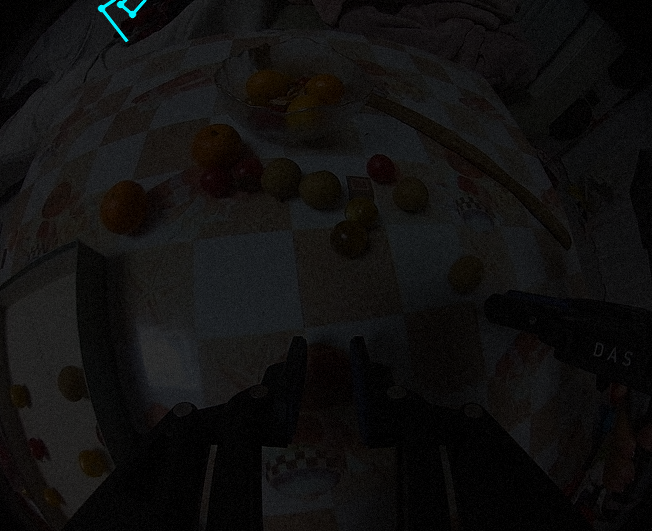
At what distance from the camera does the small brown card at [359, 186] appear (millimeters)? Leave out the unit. 179
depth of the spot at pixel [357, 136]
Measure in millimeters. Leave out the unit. 194
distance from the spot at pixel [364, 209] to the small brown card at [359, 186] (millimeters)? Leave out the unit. 36
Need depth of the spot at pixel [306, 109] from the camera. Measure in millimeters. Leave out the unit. 133
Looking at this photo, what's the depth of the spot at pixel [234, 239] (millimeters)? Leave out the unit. 152
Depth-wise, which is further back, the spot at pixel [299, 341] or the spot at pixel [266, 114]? spot at pixel [266, 114]
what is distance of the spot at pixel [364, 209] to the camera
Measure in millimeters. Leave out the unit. 154
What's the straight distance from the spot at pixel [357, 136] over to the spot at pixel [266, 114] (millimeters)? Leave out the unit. 91
